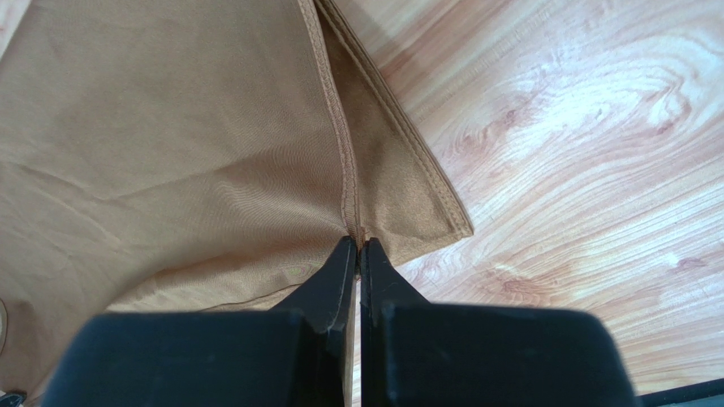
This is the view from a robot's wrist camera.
Input: What is the distance between the camera and the spot at pixel <150, 295>? Report lengths in millimeters.
Output: 306 mm
Input: Is the spot at pixel <176, 178> more remote from the camera than the spot at pixel <301, 121>?
Output: yep
Input: depth of the spot at pixel <27, 324>
Report lengths in millimeters.
Output: 373 mm
Input: Which is nearer to the camera, would you say: the spot at pixel <42, 228> or the spot at pixel <222, 154>?
Output: the spot at pixel <222, 154>
Input: Distance of the spot at pixel <403, 159> from the lens? Report lengths in millimeters.
Output: 196 mm
